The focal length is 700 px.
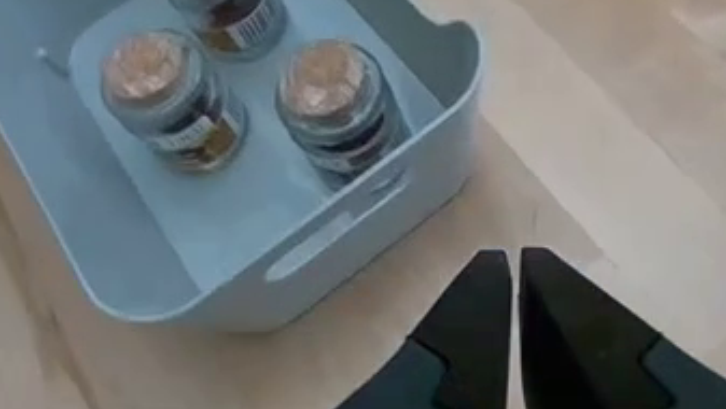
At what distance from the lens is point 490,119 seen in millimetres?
286

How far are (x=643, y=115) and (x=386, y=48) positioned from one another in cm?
11.3

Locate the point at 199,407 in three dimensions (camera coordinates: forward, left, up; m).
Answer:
(0.273, 0.059, -0.075)

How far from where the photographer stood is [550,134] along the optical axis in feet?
0.911

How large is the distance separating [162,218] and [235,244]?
0.035 m

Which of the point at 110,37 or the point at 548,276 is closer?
the point at 548,276

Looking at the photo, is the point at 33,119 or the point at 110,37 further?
the point at 110,37

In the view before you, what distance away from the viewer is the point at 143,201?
0.994 feet

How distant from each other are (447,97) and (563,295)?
197 mm

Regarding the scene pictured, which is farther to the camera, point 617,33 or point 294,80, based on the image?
point 617,33

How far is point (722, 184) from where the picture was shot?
256 mm

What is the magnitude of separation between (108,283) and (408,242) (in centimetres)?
11.0

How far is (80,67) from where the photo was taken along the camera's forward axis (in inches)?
13.17

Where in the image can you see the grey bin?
(397, 151)

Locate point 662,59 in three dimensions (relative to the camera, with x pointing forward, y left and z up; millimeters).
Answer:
(278, -126, 61)

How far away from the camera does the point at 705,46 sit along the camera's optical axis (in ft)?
0.903

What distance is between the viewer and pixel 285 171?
11.67 inches

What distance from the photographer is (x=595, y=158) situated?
10.65 inches
